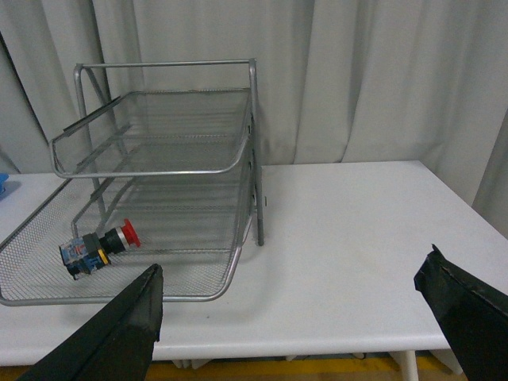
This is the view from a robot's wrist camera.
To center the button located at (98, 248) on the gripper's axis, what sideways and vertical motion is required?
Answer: The gripper should go 180 mm left and 154 mm down.
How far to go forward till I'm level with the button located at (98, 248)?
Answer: Roughly 191 mm ahead of the tips.
